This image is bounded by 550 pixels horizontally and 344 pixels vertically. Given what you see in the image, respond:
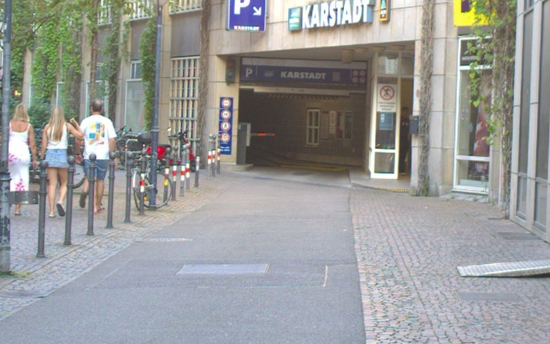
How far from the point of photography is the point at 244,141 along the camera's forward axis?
176ft

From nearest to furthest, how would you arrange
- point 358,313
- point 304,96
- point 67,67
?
point 358,313
point 304,96
point 67,67

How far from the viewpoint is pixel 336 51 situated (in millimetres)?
49758

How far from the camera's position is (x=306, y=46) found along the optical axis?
48012mm

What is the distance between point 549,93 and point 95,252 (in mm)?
7400

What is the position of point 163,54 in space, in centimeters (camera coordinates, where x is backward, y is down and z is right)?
(-5867, -363, -348)

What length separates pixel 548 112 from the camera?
2598 centimetres

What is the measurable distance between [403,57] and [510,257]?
25.1m

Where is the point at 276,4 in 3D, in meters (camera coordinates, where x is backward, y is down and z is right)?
(-48.90, -4.32, 0.04)

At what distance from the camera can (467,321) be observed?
14.4m

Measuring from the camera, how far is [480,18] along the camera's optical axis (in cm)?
3321

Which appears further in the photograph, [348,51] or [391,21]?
[348,51]

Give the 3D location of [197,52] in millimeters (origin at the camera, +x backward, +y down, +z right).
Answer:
(-57711, -3641, -2382)

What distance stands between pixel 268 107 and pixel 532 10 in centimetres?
3662

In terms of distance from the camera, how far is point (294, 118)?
63.4 metres

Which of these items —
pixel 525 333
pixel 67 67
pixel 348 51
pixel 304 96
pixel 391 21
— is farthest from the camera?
pixel 67 67

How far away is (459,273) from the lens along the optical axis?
18764mm

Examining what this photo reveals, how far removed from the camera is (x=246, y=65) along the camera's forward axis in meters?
53.3

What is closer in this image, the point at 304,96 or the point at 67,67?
the point at 304,96

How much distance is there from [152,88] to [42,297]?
46.1 meters

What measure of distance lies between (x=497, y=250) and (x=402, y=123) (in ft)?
78.7

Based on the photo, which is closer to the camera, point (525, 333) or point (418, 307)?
point (525, 333)

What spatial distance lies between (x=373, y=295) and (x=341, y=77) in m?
37.4
